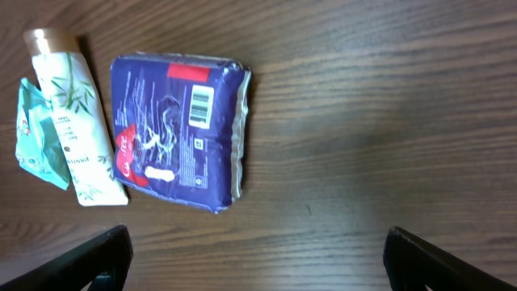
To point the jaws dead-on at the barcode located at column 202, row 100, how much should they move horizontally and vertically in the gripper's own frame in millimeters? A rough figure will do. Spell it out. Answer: forty-four millimetres left / fifteen millimetres up
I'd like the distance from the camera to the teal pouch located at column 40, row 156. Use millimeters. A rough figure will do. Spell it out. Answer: three hundred twenty-seven millimetres
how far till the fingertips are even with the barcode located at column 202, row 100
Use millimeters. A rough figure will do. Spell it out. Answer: one hundred thirty-five millimetres
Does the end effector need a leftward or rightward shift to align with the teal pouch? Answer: left
